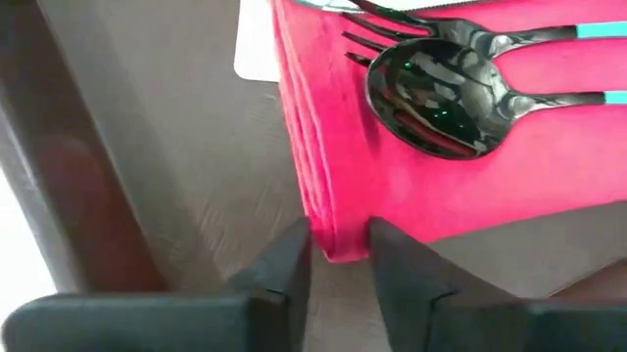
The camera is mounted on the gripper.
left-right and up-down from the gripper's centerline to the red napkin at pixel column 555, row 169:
Right by 76 millimetres, then up by 20 millimetres.
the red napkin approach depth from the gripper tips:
11 millimetres.
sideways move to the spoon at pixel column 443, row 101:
Right by 32 millimetres.
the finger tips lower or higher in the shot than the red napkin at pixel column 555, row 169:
Lower.
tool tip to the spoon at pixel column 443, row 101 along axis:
11 millimetres.
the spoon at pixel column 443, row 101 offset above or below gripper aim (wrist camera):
Up by 44 millimetres.
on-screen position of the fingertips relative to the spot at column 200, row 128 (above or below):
Below.
